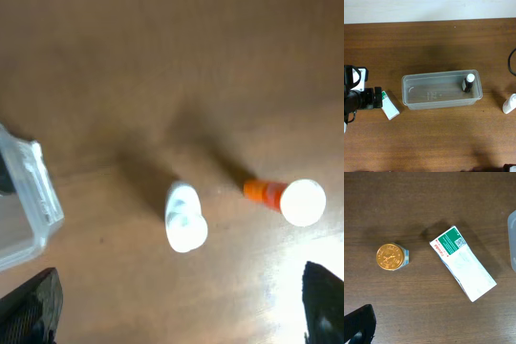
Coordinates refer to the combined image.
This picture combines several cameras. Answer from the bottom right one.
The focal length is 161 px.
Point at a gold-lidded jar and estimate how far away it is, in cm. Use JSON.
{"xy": [392, 257], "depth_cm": 23.3}
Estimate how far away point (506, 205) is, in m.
0.302
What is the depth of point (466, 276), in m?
0.263
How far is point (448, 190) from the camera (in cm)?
29.4
